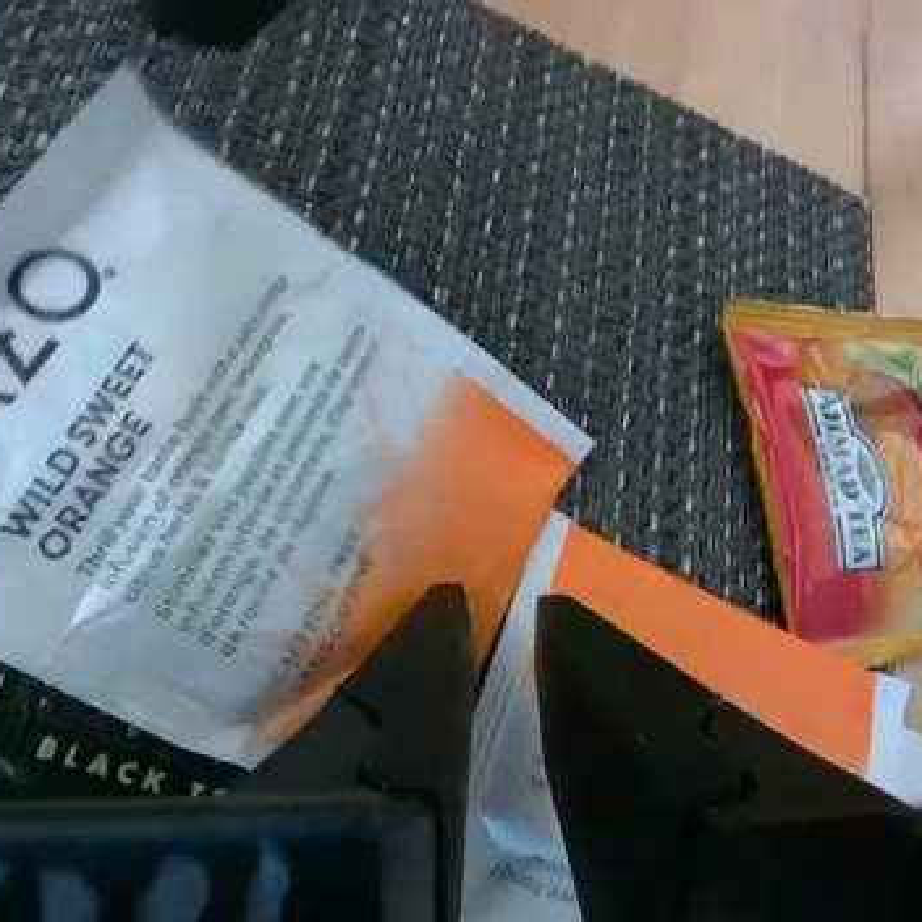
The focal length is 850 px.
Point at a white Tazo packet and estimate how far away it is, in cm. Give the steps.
Pixel: (153, 430)
Edge pixels: (17, 669), (346, 255)
Apparent size = √((346 − 17)² + (669 − 255)²) = 529 px
True size ≈ 6.8 cm
Distance = focal length × true size ÷ apparent size = 850 × 6.8 ÷ 529 = 10.9 cm
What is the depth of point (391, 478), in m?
0.113
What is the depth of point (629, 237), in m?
0.147
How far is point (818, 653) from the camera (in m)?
0.134
